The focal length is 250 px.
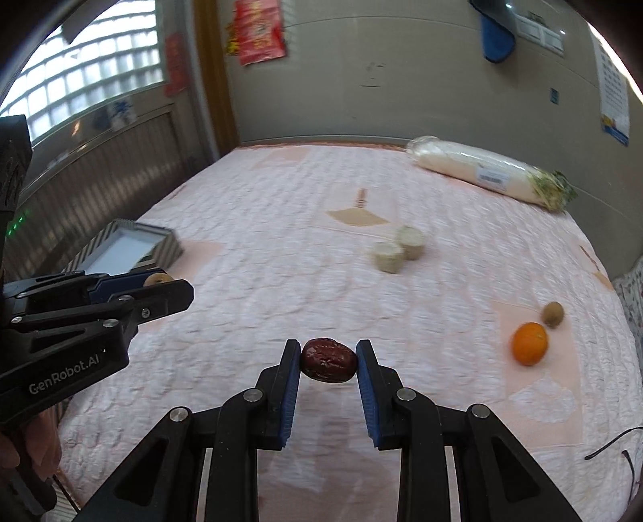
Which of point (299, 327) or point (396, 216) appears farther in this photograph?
point (396, 216)

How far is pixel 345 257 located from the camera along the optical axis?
0.804 ft

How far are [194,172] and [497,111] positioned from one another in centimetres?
93.5

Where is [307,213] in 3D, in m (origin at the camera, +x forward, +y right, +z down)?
(0.306, -0.019, -0.088)

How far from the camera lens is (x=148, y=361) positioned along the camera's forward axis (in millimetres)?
176

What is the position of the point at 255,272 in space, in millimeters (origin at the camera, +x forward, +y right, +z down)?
(240, -65, -11)

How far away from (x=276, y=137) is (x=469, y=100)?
62.0cm

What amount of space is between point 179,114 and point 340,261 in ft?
2.333

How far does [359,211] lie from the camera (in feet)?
0.985

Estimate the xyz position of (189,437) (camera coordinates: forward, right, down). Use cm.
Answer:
(5.5, -3.9, 4.6)

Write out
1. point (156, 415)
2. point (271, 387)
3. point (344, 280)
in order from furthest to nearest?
1. point (344, 280)
2. point (156, 415)
3. point (271, 387)

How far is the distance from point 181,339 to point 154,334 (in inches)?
1.42

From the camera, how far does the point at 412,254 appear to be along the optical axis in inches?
9.09

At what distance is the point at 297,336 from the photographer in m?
0.188

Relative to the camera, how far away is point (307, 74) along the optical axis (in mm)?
534

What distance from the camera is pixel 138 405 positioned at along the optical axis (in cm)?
14.7

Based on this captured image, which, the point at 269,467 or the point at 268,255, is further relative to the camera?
the point at 268,255

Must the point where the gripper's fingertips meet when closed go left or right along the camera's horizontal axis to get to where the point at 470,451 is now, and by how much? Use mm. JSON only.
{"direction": "right", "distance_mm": 41}

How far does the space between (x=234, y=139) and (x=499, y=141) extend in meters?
0.865

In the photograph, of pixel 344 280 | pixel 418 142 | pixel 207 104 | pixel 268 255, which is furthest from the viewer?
pixel 207 104

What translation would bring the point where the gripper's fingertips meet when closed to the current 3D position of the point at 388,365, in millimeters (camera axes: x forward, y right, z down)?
(36, 46, 22)

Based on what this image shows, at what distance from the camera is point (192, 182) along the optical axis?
471mm

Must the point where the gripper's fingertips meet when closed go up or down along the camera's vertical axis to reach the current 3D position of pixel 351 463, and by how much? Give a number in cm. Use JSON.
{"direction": "down", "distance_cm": 7.4}

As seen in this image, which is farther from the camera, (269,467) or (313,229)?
(313,229)

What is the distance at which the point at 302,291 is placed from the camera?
8.63 inches

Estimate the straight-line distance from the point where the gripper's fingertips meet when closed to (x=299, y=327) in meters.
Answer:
0.066

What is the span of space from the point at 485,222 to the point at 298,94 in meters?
0.654
